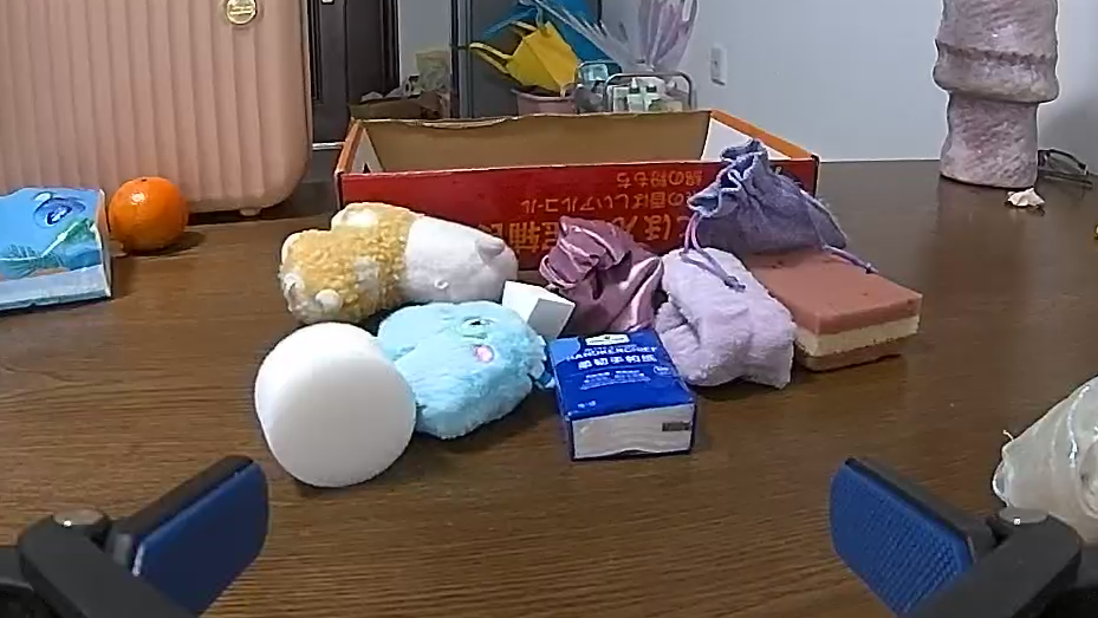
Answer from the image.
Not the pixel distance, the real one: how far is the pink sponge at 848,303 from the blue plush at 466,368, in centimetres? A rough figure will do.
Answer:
20 cm
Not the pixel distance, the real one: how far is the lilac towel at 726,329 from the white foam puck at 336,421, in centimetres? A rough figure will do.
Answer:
18 cm
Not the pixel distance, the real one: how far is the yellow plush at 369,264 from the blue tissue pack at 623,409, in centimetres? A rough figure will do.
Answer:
19 cm
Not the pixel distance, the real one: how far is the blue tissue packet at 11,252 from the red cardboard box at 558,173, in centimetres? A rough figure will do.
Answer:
36 cm
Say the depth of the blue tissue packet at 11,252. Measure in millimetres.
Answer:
490 mm
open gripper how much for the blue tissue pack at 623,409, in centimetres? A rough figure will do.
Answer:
6 cm
